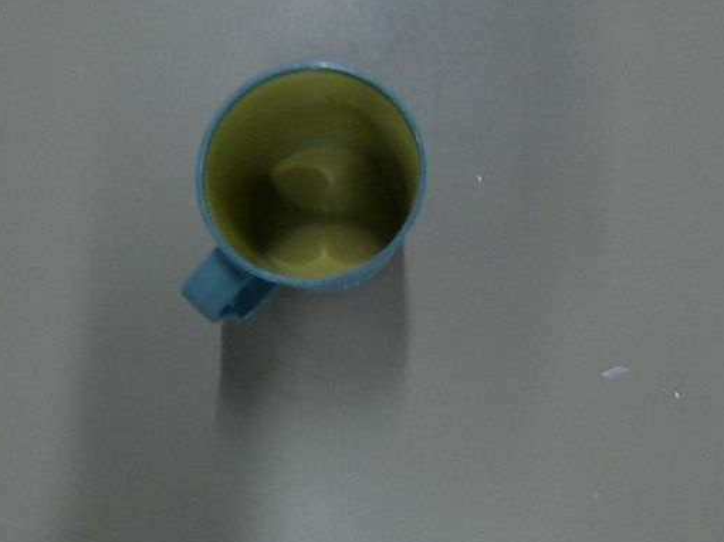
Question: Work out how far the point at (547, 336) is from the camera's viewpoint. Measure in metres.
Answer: 0.321

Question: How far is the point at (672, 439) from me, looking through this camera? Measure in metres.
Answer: 0.313

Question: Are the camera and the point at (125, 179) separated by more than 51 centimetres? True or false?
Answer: False

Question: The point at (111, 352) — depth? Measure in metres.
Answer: 0.322

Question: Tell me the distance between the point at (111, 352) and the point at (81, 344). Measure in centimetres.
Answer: 1.6

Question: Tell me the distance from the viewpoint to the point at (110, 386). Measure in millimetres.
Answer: 319

